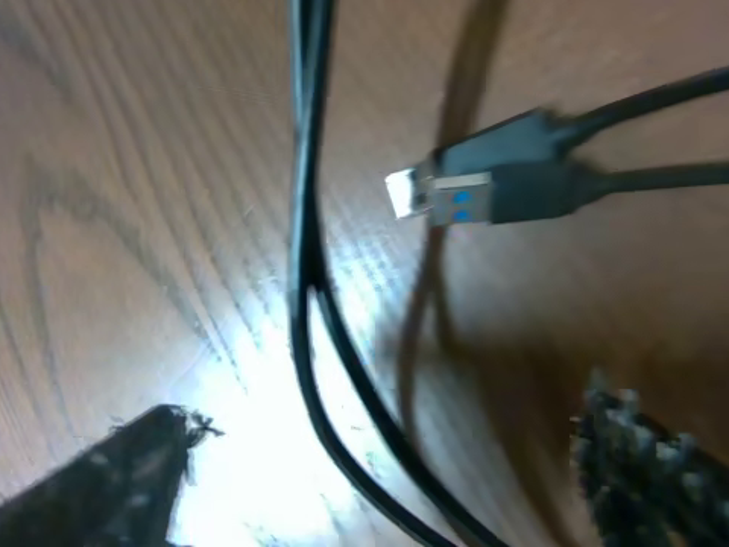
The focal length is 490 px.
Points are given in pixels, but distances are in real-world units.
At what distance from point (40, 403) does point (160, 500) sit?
0.133m

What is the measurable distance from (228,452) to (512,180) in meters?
0.116

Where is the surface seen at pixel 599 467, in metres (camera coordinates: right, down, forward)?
(0.041, 0.033, 0.084)

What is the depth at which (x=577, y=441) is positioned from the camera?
0.091m

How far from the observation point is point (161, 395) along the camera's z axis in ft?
0.535

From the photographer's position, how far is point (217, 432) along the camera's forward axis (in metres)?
0.155

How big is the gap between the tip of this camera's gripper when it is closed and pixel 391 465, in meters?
0.044

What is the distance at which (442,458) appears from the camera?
12.9cm

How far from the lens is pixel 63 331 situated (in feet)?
0.587

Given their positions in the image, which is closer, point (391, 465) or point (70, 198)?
point (391, 465)

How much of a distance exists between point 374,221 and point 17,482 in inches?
6.89

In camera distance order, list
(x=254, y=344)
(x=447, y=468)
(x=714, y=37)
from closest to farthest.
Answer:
1. (x=714, y=37)
2. (x=447, y=468)
3. (x=254, y=344)

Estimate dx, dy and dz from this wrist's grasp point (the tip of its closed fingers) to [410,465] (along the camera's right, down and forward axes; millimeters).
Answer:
(11, 17, 37)

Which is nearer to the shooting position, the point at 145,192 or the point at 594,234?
the point at 594,234

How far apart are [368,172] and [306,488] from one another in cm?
9.3

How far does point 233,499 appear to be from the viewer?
0.154 m

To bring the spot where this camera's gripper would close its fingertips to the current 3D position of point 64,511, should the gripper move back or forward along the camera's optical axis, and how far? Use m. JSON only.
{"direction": "back", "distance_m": 0.035}

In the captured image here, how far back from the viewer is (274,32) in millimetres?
144

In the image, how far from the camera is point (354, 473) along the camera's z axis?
0.446 feet

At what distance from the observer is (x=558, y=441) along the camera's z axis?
0.119 meters

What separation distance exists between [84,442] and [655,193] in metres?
0.195

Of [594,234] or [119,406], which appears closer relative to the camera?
[594,234]

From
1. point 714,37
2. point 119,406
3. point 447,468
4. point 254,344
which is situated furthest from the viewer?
point 119,406

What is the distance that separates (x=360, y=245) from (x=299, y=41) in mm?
61

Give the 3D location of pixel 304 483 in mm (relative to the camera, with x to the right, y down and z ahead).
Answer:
(-18, 62, 144)

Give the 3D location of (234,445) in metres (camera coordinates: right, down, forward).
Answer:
(-0.040, 0.053, 0.153)

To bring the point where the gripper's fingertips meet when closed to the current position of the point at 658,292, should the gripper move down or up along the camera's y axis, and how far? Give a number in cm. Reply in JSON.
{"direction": "up", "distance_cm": 3.0}
